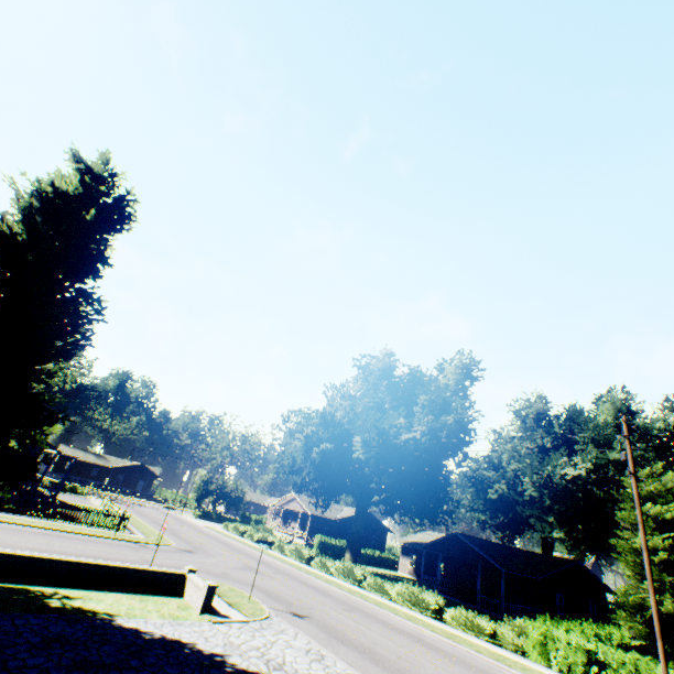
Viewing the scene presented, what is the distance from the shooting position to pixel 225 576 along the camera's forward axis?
20192 mm

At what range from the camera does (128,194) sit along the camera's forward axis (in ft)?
49.4

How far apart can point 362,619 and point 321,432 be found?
60.7ft

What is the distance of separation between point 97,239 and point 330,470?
27.9 metres

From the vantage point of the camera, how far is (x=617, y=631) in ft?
74.2

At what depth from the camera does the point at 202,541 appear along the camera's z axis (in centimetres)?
3219

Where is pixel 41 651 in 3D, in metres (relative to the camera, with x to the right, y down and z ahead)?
(-6.93, 7.40, 8.15)

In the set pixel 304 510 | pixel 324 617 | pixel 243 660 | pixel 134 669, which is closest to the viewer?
pixel 134 669

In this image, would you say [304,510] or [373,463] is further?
[304,510]

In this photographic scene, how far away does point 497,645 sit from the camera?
1884 cm

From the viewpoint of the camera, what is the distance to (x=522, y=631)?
62.0ft

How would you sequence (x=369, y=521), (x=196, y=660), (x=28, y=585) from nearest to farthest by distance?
(x=196, y=660) < (x=28, y=585) < (x=369, y=521)

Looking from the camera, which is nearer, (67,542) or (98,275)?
(98,275)

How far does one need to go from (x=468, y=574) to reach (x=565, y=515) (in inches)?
556

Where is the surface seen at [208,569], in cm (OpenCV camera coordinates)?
(-767, 1402, 2089)

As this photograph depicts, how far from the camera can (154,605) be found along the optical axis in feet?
42.5

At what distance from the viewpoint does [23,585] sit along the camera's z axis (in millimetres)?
11845

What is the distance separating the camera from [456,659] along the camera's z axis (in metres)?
15.2

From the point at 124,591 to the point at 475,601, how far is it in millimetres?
34819

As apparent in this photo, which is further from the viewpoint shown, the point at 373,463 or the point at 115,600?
the point at 373,463

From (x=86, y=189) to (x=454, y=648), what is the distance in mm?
26401

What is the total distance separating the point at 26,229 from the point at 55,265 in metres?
1.52

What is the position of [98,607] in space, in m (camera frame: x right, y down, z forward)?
(-7.87, 8.97, 11.50)
